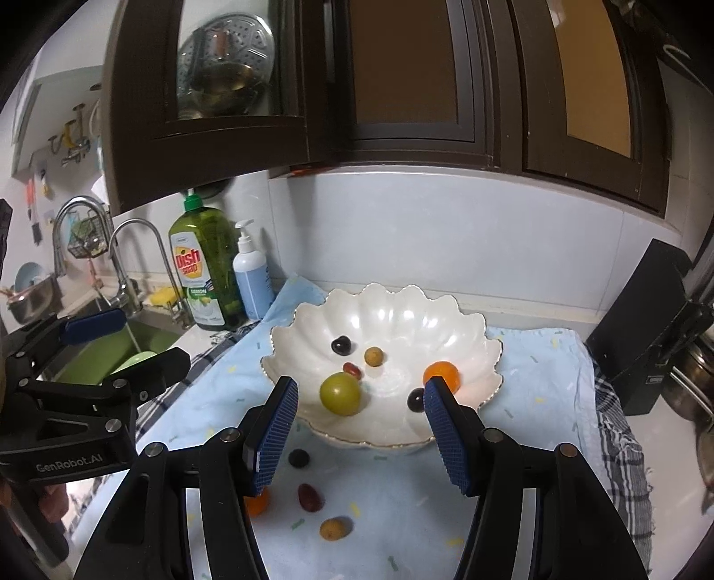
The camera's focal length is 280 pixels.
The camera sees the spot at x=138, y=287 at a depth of 655 millimeters.
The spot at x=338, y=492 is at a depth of 222 millimeters.
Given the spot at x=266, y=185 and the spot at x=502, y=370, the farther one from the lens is the spot at x=266, y=185.
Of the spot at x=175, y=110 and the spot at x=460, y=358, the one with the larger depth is the spot at x=460, y=358.
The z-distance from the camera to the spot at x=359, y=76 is 399 millimeters.
